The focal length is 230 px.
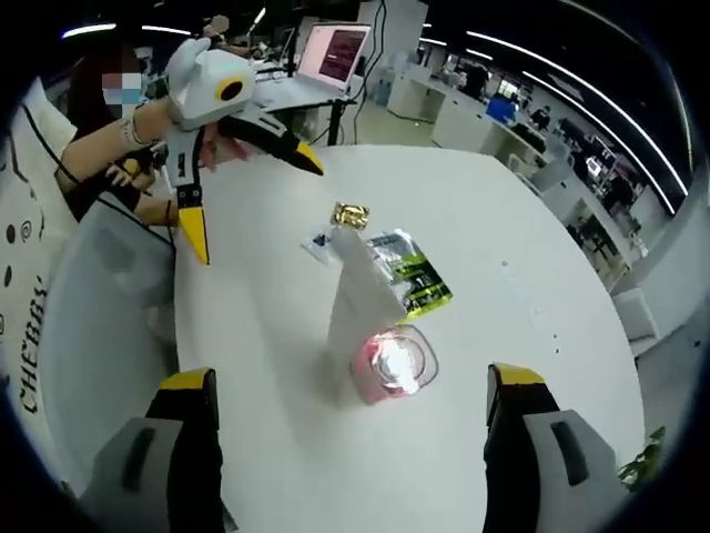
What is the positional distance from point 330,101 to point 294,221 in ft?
1.245

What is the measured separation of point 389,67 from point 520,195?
11.338ft

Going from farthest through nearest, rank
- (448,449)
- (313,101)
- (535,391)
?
(313,101), (448,449), (535,391)

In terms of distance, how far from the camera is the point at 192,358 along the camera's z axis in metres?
0.233

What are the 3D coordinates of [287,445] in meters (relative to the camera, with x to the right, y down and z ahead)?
(-0.070, 0.198, 0.198)

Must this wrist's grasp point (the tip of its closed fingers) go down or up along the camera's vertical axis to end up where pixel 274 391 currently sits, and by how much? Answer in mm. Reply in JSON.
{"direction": "down", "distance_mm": 88}

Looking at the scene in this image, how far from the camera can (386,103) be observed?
3083mm

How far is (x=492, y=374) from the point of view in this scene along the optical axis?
0.310 ft

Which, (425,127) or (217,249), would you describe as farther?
(425,127)

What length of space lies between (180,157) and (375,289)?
0.649 feet

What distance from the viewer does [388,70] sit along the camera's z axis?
2.677m

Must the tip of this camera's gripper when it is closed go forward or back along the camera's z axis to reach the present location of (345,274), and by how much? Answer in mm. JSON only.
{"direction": "forward", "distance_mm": 28}

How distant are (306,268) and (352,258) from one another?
214mm

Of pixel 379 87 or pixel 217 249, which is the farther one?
pixel 379 87

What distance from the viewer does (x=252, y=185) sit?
443mm

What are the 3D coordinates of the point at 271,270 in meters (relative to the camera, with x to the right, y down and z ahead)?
(-0.117, 0.005, 0.332)

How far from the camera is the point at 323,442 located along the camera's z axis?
0.683 feet

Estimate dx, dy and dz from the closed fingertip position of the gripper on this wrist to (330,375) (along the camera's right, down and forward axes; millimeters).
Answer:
(-36, 74, 131)

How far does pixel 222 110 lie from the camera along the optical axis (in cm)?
16.1

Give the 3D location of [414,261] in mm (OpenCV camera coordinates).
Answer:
(104, -9, 378)

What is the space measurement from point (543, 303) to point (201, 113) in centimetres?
63.7

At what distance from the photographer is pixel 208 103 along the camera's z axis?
5.35 inches

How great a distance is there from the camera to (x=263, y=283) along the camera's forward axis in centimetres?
31.7

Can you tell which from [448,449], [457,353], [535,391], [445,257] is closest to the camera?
[535,391]

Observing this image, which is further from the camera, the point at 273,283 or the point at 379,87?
the point at 379,87

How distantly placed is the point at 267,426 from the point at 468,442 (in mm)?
255

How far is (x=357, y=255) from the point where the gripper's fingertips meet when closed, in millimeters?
63
